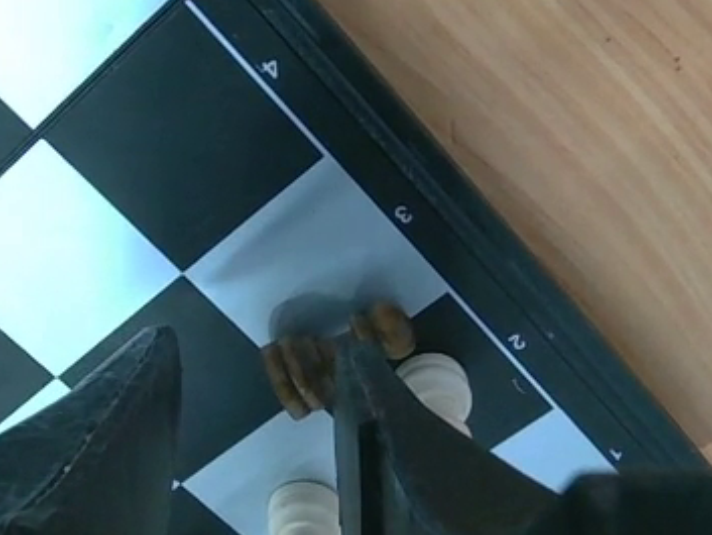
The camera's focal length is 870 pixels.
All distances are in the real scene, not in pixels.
the spot at pixel (468, 295) ↔ the spot at pixel (634, 192) distance:
43 millimetres
the spot at pixel (220, 87) ↔ the spot at pixel (517, 25) distance:
58 millimetres
the spot at pixel (378, 81) ↔ the spot at pixel (672, 517) distance:
118 millimetres
the spot at pixel (378, 81) depth (from camera):
145 millimetres
the spot at pixel (497, 324) depth:
168 millimetres
the spot at pixel (672, 517) depth from viewpoint:
34 millimetres
